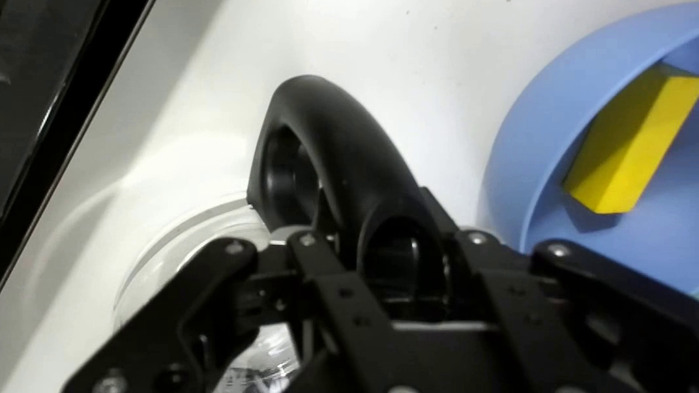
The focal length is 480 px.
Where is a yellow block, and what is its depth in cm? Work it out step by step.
Position in the image: (628, 146)
Edges: (587, 208), (671, 66)
Span in pixels = √((671 − 587)² + (208 − 66)²) = 165 px
Real span ≈ 8.3 cm
Depth = focal length × real span ÷ span in pixels = 480 × 8.3 ÷ 165 = 24.1 cm
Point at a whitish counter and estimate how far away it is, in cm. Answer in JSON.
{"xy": [420, 21], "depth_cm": 21.9}
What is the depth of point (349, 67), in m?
0.222
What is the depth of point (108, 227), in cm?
23.8
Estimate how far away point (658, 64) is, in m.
0.245
